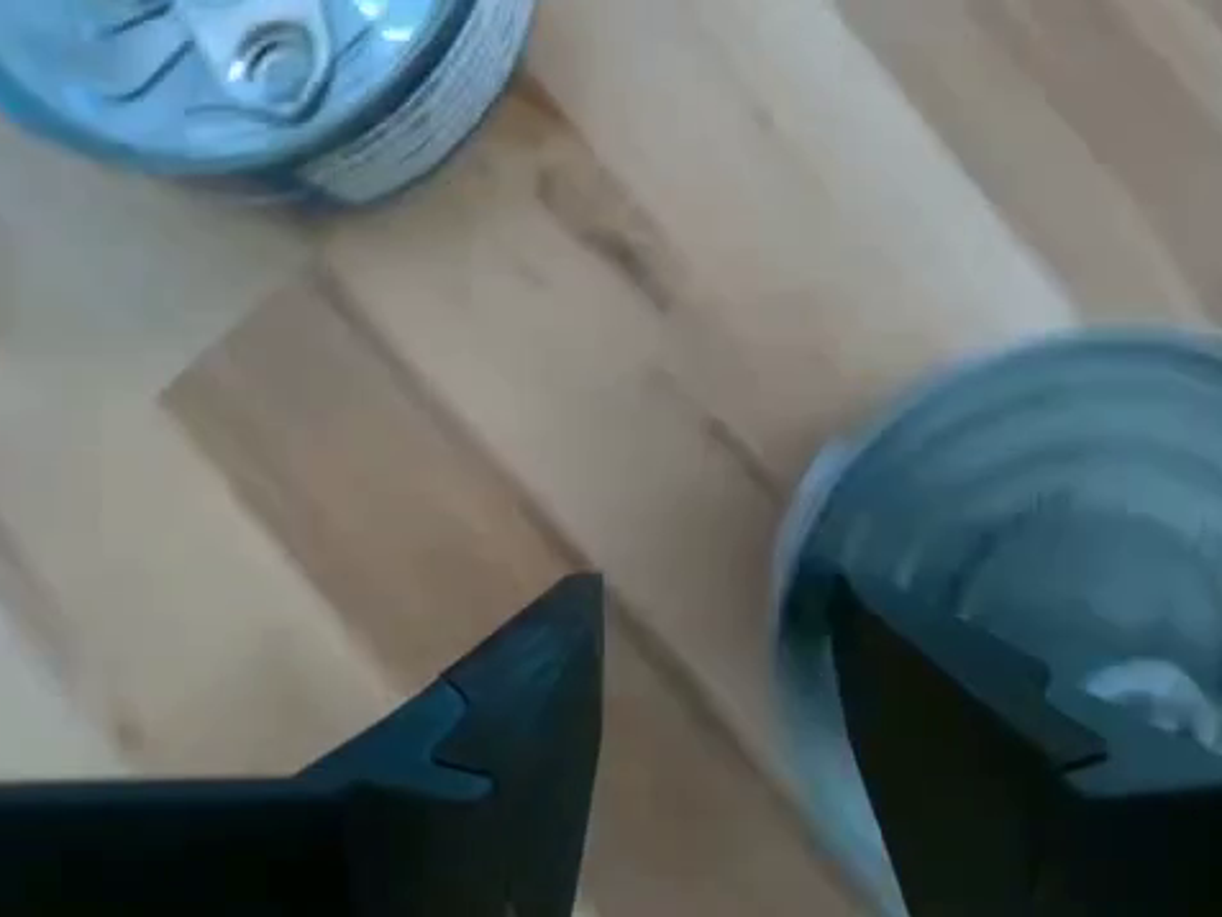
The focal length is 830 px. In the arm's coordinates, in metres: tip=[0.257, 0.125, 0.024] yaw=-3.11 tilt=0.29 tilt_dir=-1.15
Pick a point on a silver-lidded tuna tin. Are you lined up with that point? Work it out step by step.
Silver-lidded tuna tin: pixel (280, 98)
Where the gripper would land: (733, 553)
Offset right in the image ≈ -0.062 m
Offset up in the image ≈ 0.068 m
Image right, in the arm's axes = (cos(yaw), sin(yaw)) = (cos(-3.11), sin(-3.11)) = (-1.000, -0.032)
Image up, in the arm's axes = (-sin(yaw), cos(yaw)) = (0.032, -1.000)
Move = offset right × image right + offset up × image up = -0.062 × (-1.000, -0.032) + 0.068 × (0.032, -1.000) = (0.064, -0.066) m
New position = tip + move = (0.257, 0.125) + (0.064, -0.066) = (0.321, 0.059) m
Distance to move = √(0.064² + (-0.066)²) = 0.092 m
Lined up (within 0.02 m)? 0.092 ≥ 0.02, so no
